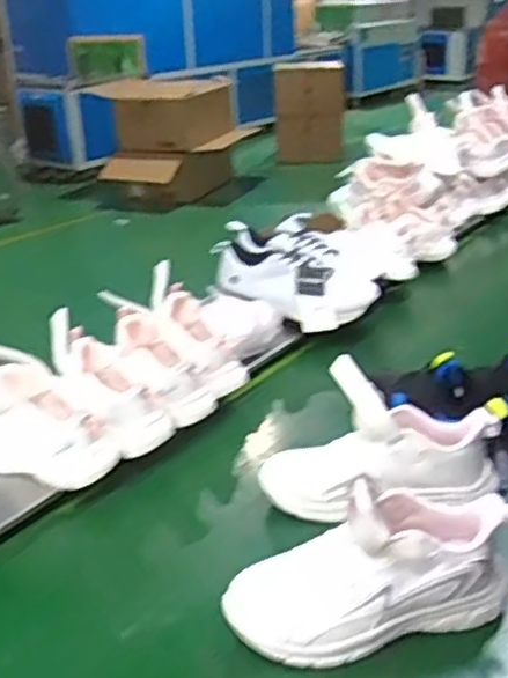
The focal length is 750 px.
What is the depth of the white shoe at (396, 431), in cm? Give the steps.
Opposite edges: (257, 472), (498, 472)
Actual size across the line of sight ≈ 28.0 cm
Size in pixels = 498 − 257 = 241 px
Distance = focal length × actual size ÷ size in pixels = 750 × 28.0 ÷ 241 = 87.1 cm
